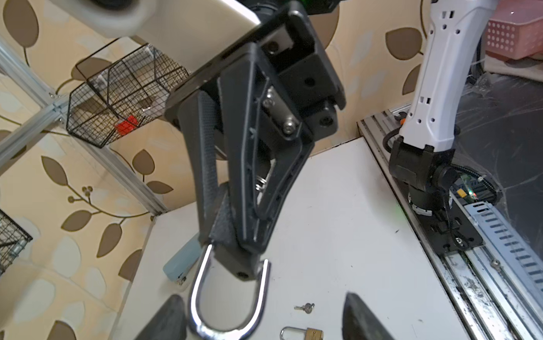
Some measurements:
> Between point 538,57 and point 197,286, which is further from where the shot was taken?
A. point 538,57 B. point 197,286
A.
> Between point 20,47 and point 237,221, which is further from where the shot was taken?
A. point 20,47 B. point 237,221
A.
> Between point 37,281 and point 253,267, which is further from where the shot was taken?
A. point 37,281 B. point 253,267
A.
